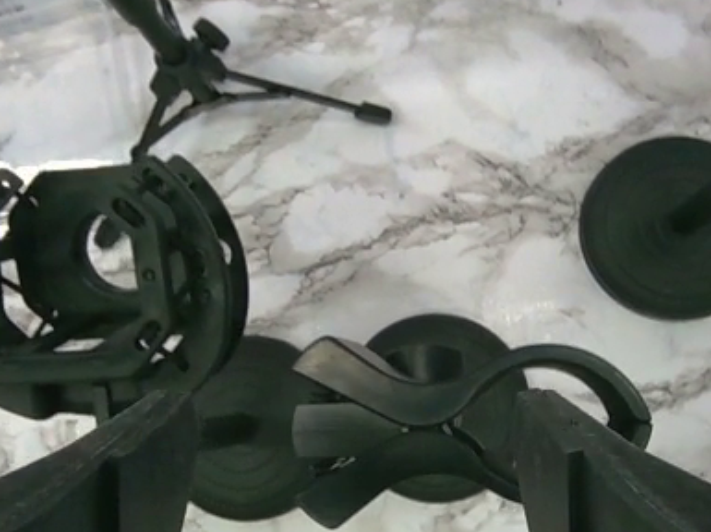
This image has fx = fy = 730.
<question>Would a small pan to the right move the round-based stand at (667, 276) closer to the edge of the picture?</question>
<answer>No.</answer>
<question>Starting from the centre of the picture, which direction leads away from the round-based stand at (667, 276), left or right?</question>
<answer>Left.</answer>
